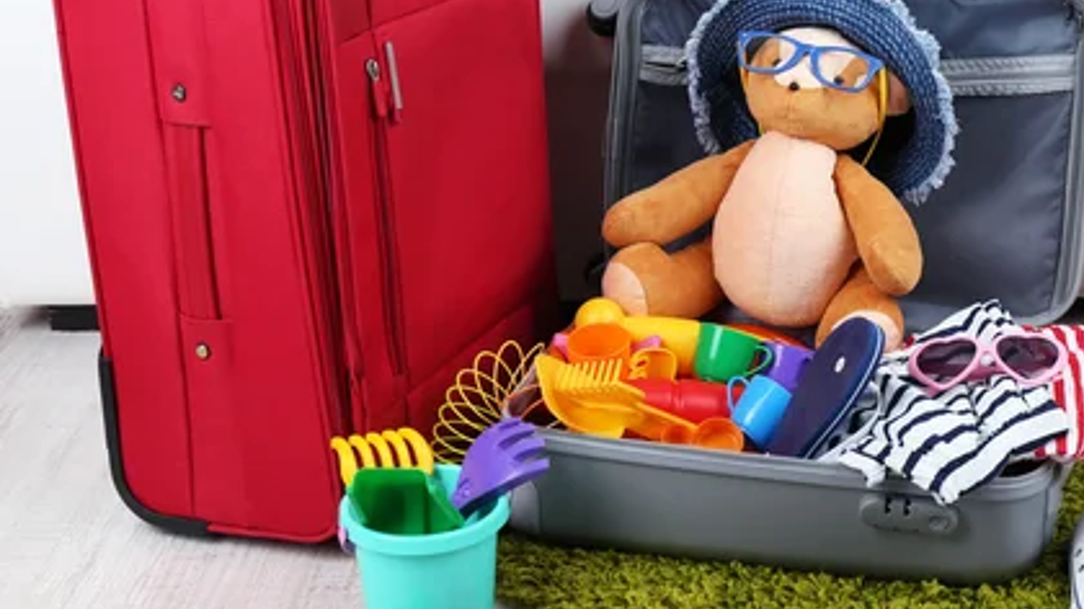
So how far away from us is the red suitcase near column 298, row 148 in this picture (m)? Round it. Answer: ~2.4 m
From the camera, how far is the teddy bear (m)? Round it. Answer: ~2.6 m
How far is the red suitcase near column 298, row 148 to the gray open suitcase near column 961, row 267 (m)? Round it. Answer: ~0.8 m
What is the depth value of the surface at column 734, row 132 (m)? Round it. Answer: ~2.8 m
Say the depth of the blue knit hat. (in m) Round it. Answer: ~2.6 m
